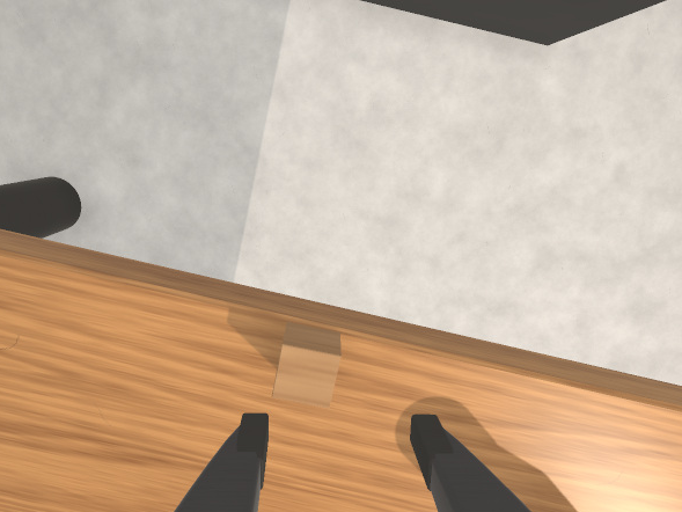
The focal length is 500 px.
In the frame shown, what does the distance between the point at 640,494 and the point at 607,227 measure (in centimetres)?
67.5

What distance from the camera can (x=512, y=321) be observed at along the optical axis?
86.9cm

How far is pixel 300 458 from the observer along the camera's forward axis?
0.234 m

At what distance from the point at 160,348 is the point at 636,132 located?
81.8cm

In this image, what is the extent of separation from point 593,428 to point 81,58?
2.693 feet

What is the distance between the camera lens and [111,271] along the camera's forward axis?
8.51 inches

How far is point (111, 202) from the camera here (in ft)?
2.633

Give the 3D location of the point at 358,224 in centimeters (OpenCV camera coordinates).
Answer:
(2.7, -5.2, 82.1)

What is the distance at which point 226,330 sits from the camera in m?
0.218

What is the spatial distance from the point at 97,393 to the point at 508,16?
2.166ft

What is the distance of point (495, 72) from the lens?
768 millimetres

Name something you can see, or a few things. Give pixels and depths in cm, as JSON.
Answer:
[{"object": "cube", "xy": [307, 365], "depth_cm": 19.7}]

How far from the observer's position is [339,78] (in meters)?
0.764

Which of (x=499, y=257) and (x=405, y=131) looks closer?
(x=405, y=131)

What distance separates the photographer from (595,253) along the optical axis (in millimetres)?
842

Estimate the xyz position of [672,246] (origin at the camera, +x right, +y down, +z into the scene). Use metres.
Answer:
(0.532, -0.016, 0.842)
